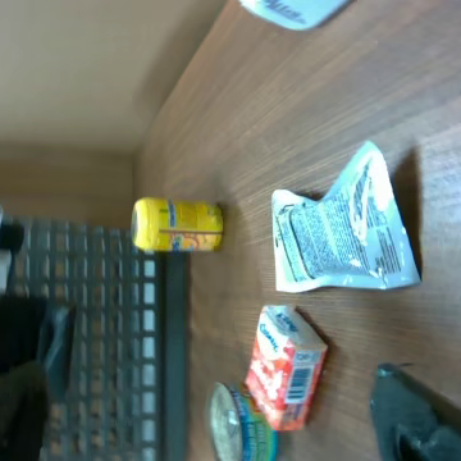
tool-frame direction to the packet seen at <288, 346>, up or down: Down
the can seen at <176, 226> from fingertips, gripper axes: Left 4cm; down 11cm; forward 32cm
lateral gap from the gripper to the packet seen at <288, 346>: Right 5cm
